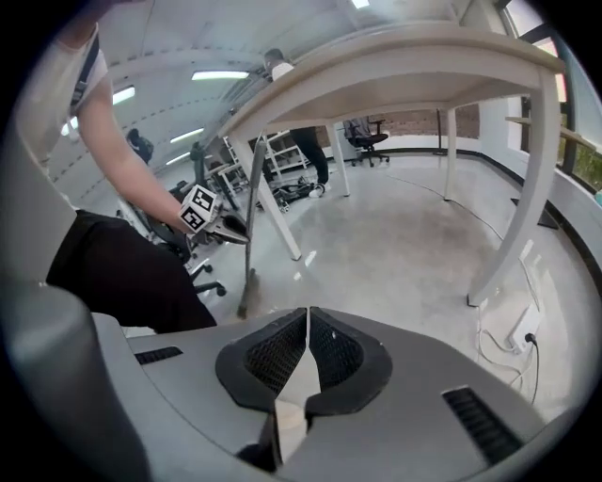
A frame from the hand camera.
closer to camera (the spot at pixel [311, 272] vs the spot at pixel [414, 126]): The spot at pixel [311, 272]
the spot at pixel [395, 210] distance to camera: 92 cm
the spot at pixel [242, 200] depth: 262 cm
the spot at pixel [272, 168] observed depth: 375 cm
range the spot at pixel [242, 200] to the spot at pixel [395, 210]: 263 cm
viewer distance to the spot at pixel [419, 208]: 85 cm
